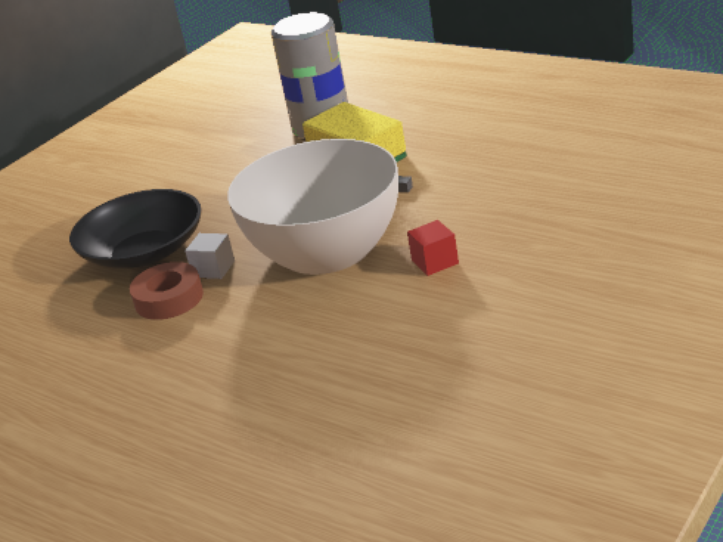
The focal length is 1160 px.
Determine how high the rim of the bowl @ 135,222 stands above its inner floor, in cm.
around 2.8 cm

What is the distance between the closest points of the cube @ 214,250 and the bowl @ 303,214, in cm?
around 1.8 cm

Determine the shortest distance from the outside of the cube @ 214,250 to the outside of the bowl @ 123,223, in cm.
around 0.9 cm

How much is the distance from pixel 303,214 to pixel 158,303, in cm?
around 17.2 cm

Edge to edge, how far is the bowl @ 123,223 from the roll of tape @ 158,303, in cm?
around 0.9 cm

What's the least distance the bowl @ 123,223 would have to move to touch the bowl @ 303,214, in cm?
around 5.0 cm

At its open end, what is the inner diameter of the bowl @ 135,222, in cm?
around 11.7 cm

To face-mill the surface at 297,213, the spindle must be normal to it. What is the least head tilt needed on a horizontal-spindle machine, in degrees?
around 38 degrees

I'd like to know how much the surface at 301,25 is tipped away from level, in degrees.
around 1 degree

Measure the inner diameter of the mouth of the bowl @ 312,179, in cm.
around 14.8 cm

